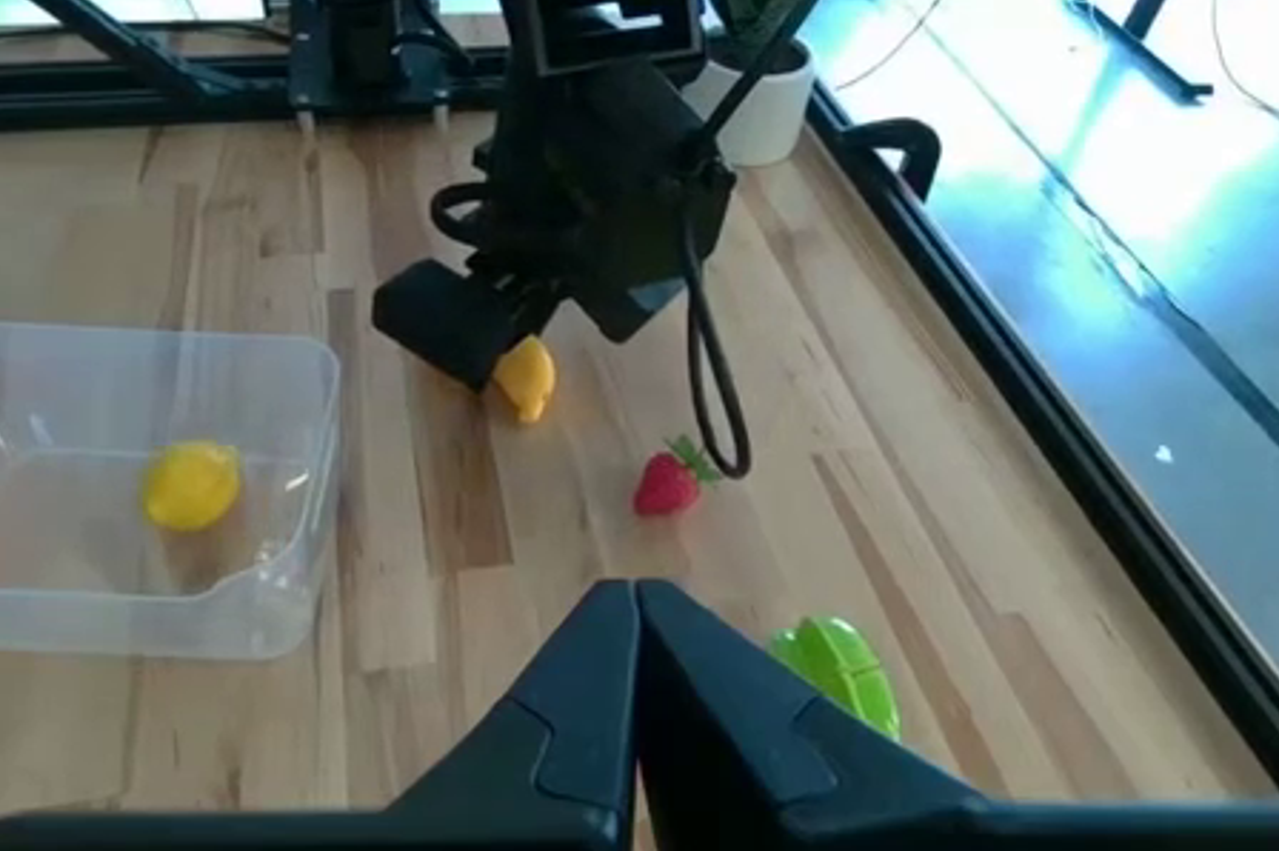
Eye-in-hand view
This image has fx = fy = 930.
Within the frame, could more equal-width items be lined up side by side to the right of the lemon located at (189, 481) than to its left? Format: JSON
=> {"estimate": "yes"}
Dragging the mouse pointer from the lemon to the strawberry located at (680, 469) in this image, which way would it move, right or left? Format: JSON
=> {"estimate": "right"}
